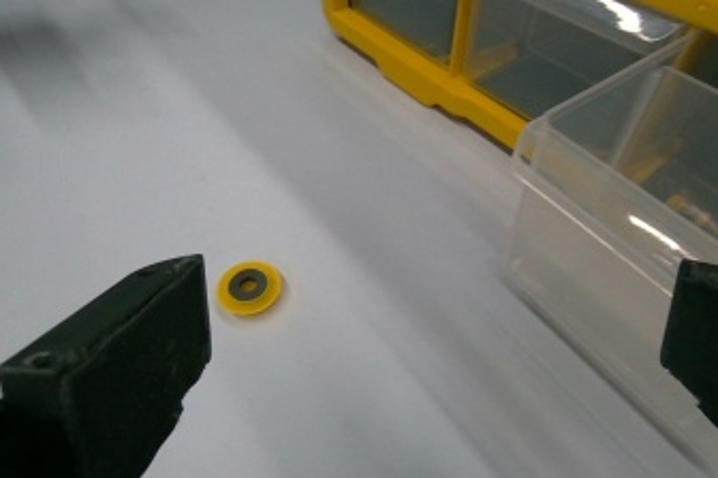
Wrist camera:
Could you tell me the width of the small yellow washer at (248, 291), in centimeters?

2.9 cm

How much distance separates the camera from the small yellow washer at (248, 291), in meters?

0.217 m

